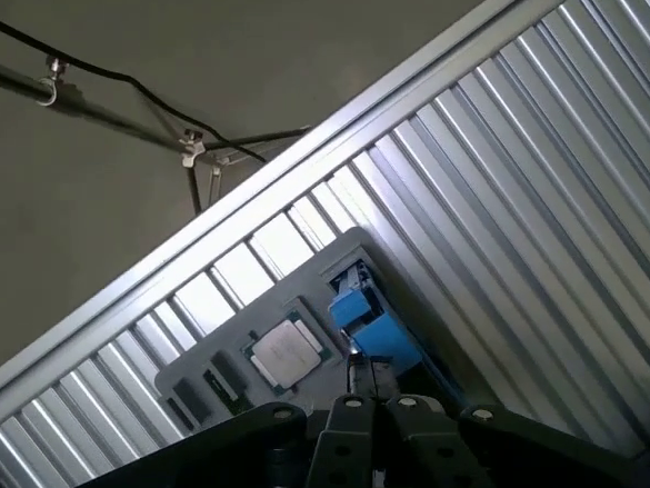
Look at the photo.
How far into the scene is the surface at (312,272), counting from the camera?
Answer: 341 millimeters
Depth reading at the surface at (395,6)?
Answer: 1162 millimeters
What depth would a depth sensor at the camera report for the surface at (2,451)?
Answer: 363 millimeters
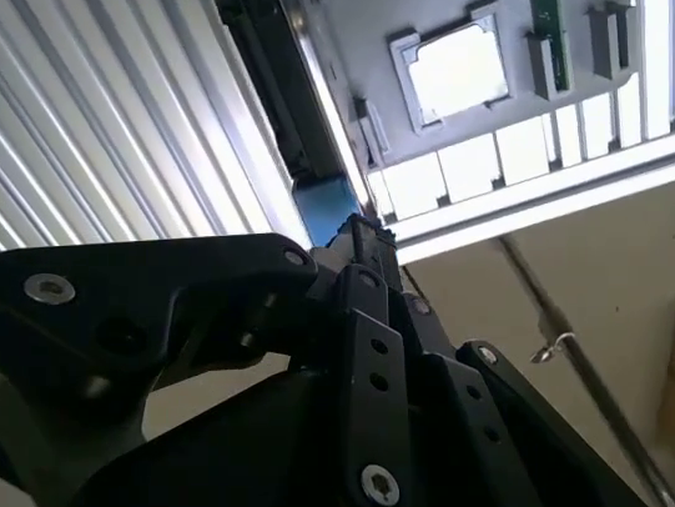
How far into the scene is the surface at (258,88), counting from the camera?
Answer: 160 millimeters
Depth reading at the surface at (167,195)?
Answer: 351 millimeters
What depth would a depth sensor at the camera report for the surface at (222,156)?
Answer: 334 millimeters
